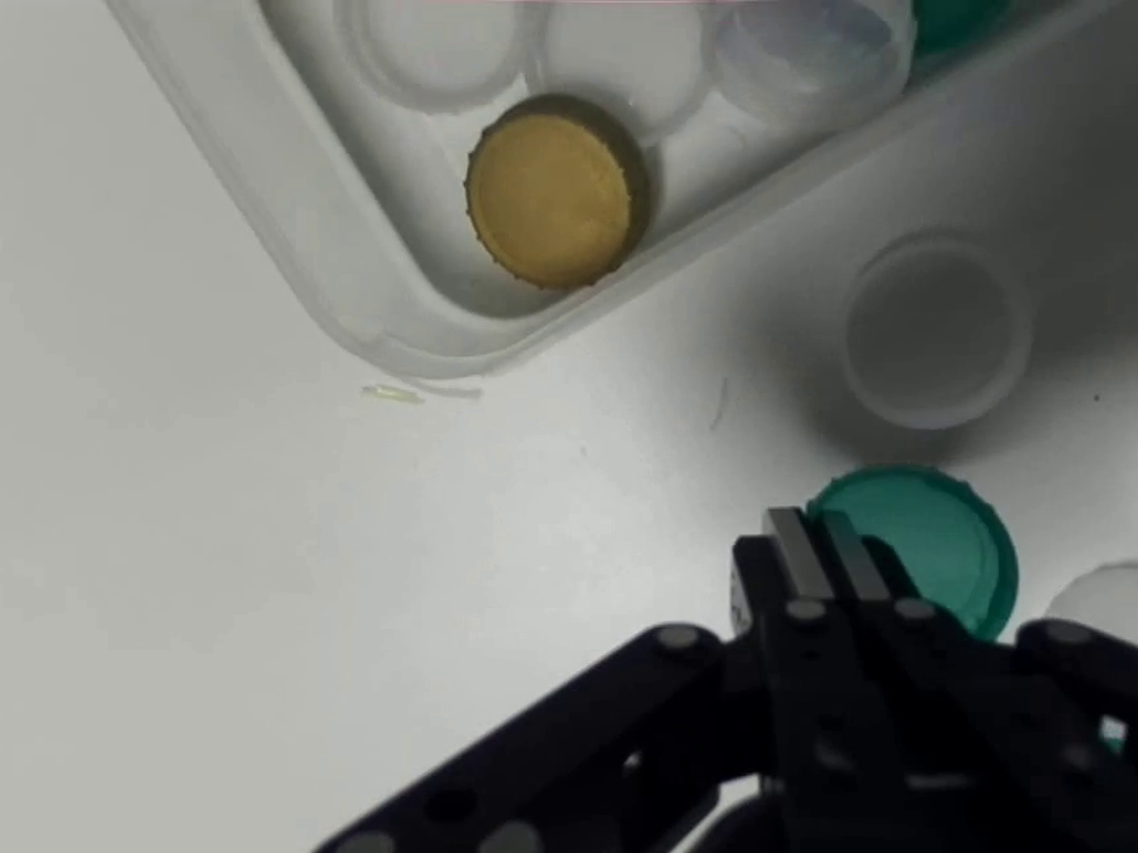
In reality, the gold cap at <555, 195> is 3.9 cm wide.
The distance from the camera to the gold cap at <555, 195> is 18.6 cm.
